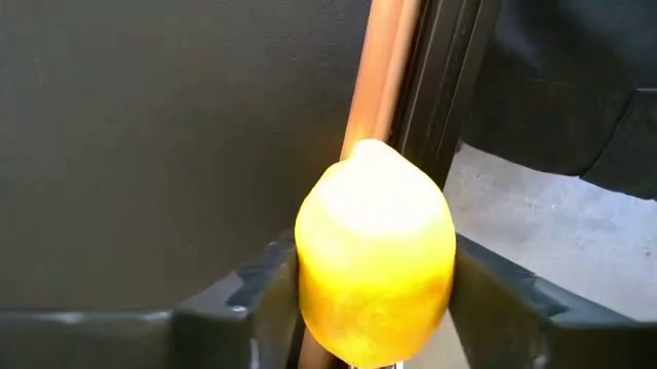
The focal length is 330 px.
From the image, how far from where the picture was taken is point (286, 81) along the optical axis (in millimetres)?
129

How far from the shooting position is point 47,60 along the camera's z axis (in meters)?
0.119

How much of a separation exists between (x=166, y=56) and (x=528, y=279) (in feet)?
0.436

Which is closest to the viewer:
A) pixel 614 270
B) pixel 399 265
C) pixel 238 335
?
pixel 238 335

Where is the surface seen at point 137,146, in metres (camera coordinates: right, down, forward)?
(-0.079, -0.017, 0.134)

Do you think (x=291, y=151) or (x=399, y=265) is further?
(x=291, y=151)

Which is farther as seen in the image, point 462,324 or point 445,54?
point 445,54

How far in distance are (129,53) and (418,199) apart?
0.114 m

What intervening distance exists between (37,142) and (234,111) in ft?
0.261

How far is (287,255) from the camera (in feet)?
0.278

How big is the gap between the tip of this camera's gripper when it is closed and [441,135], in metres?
0.055

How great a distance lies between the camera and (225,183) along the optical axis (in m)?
0.143

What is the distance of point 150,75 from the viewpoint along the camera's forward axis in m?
0.123

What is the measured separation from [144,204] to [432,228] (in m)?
0.123

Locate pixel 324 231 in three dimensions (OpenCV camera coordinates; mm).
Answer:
(-2, 11, 86)

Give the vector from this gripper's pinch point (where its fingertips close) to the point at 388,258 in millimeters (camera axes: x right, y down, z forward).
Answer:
(4, -2, -29)

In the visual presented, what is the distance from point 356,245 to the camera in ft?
0.267

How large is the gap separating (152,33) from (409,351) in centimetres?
13.4

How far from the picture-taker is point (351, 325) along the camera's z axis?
87 millimetres

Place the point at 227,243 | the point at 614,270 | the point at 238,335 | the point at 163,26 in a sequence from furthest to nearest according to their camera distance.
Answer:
1. the point at 614,270
2. the point at 227,243
3. the point at 163,26
4. the point at 238,335

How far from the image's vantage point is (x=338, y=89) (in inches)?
5.18

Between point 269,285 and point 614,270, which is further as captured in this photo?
point 614,270

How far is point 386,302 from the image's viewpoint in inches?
3.25

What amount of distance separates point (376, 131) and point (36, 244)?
0.523ft

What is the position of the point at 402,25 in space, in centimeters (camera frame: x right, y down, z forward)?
(2.4, -5.4, 10.9)

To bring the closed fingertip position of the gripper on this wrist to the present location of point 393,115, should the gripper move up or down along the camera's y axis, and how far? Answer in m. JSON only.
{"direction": "up", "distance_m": 0.046}

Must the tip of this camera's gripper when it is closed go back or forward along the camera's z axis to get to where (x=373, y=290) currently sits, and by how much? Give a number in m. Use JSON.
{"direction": "back", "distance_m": 0.028}
